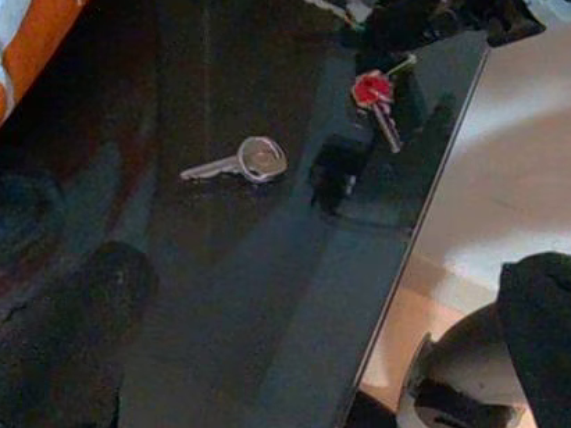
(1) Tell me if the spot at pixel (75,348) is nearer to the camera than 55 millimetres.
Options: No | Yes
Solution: No
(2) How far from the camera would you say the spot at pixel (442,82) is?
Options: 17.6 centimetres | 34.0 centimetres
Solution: 34.0 centimetres
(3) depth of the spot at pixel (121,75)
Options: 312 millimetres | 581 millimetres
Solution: 312 millimetres
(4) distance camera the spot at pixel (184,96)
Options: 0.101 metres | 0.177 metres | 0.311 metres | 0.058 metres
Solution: 0.311 metres
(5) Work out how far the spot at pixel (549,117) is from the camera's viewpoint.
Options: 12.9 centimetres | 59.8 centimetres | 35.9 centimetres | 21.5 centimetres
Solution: 59.8 centimetres
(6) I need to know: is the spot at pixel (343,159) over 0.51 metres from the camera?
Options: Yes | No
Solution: No
